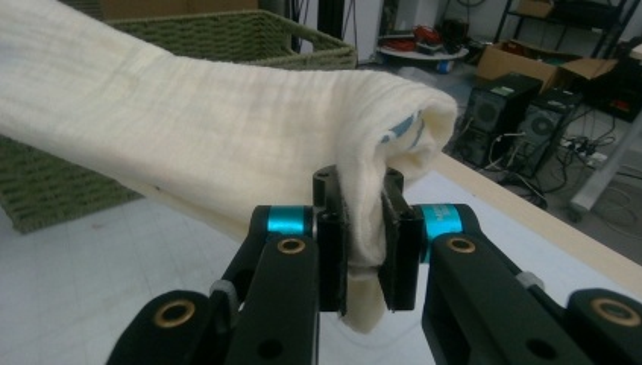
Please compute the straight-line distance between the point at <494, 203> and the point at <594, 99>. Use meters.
2.534 m

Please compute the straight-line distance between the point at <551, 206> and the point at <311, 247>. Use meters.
1.681 m

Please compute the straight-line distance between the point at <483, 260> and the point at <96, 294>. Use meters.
0.294 m

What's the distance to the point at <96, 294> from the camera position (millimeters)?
257 mm

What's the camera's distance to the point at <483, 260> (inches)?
2.4 in

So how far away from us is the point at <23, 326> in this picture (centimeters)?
23.4 cm

